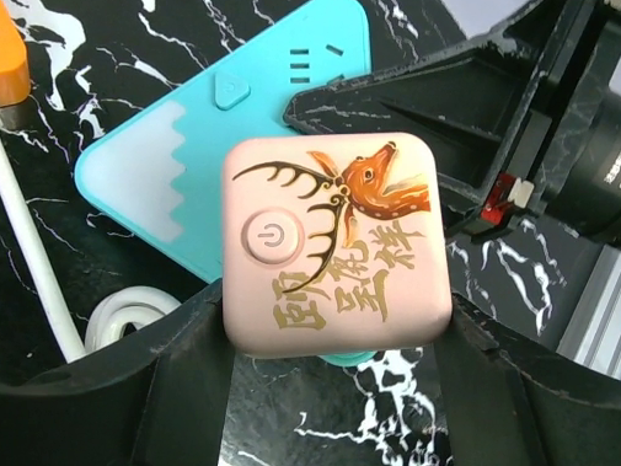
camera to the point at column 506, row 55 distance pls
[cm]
17.2
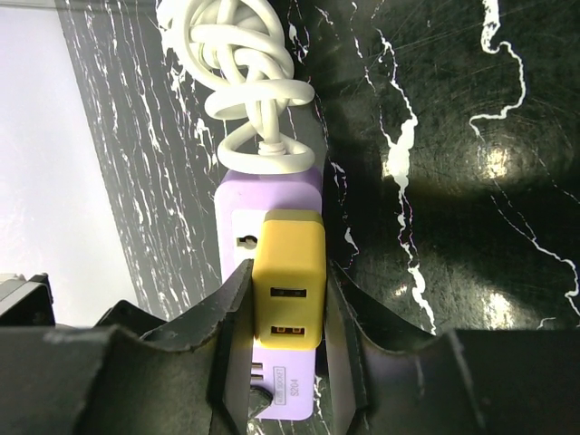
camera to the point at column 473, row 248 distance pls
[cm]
12.9
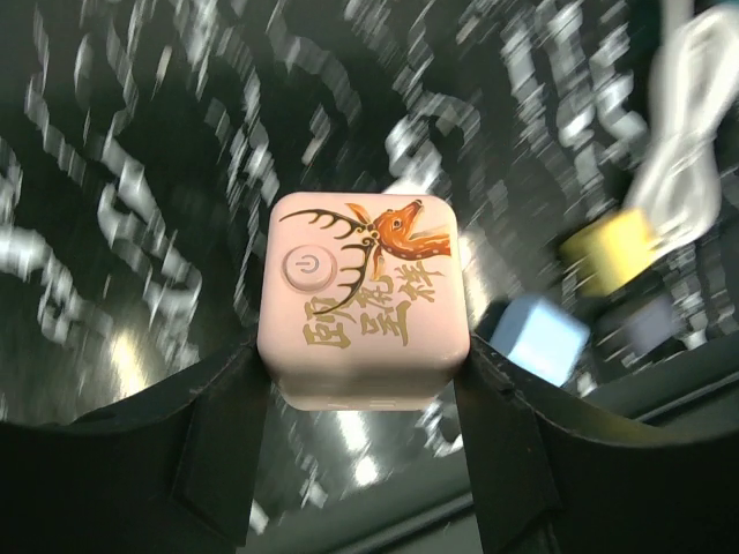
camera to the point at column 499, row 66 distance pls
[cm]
30.0
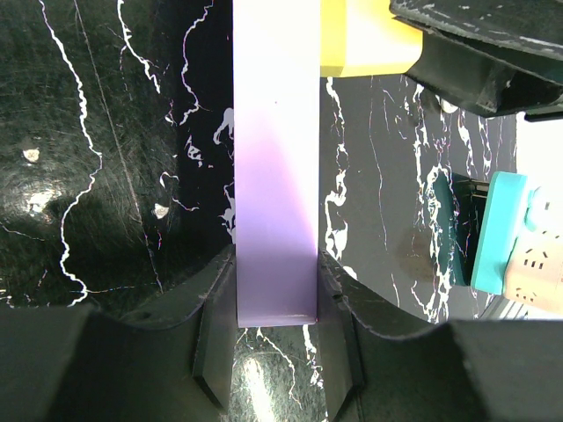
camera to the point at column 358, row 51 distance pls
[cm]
14.3
